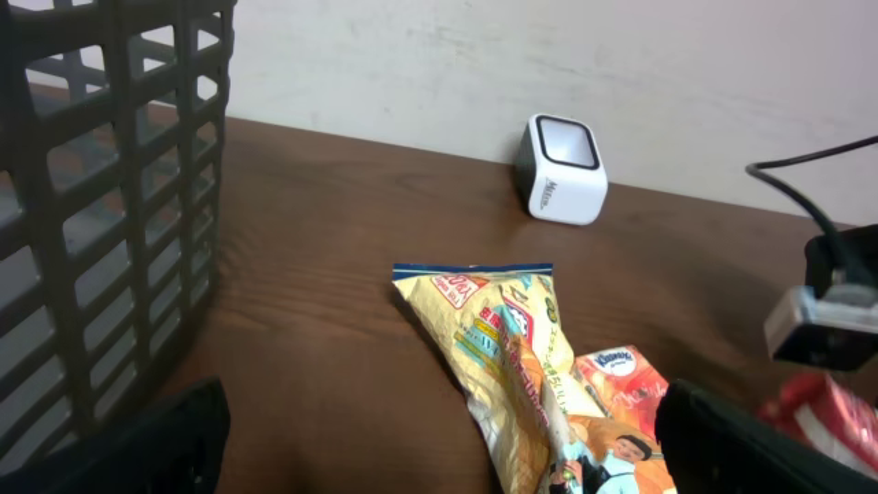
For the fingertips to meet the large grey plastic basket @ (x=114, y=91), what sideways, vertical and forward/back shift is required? left: 3.9 inches, up: 2.2 inches and forward: 2.7 inches
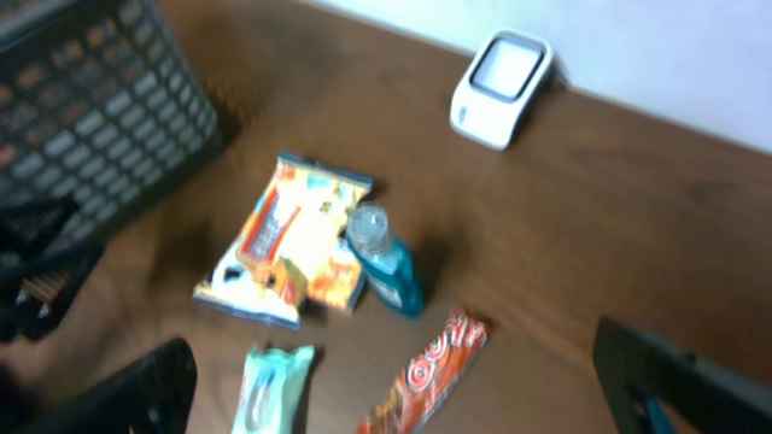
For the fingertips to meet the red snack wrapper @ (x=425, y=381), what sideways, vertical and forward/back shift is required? right: 1.6 inches, down: 9.1 inches and forward: 8.1 inches
